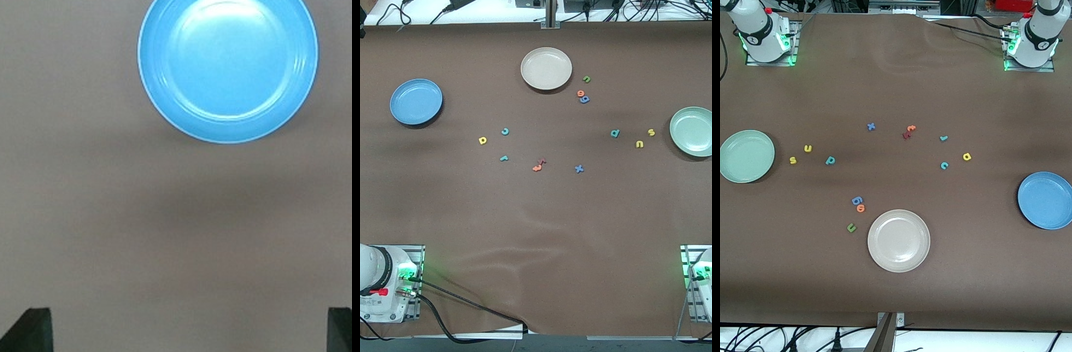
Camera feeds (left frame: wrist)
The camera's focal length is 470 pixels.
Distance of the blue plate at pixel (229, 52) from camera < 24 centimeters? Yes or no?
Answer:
No
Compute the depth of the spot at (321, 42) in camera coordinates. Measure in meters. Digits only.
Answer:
0.509
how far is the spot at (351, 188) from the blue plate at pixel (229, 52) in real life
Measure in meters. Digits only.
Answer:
0.224
